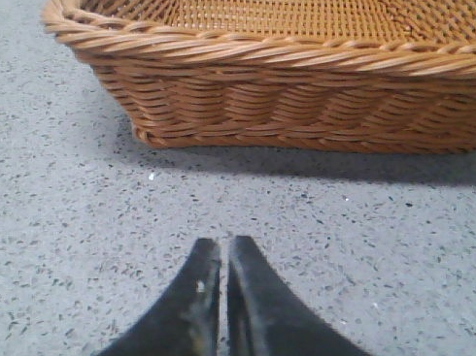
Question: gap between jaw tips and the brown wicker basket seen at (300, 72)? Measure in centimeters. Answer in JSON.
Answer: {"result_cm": 10.0}

